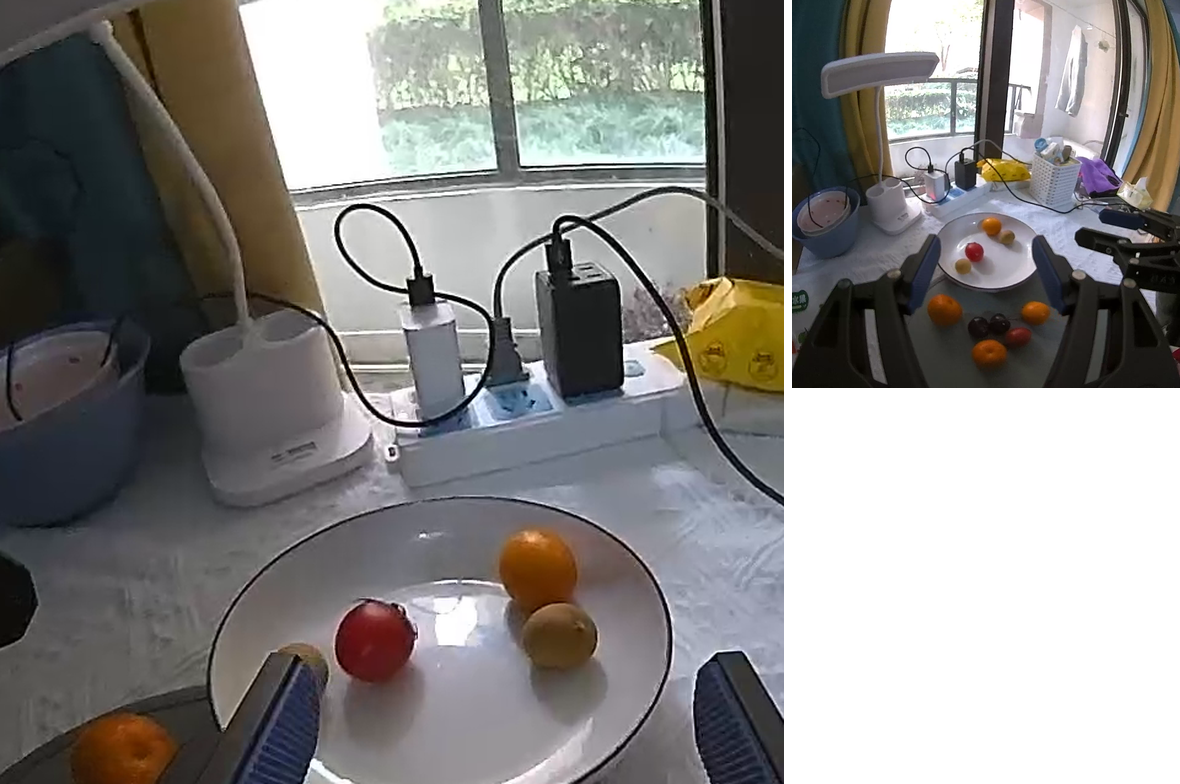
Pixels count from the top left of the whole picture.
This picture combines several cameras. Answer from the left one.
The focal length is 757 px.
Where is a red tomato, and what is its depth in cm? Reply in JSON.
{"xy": [376, 640], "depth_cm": 27.9}
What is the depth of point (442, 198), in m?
1.87
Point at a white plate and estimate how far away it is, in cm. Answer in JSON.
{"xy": [616, 683], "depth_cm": 27.2}
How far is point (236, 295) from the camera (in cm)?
42.4
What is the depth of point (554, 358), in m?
0.41
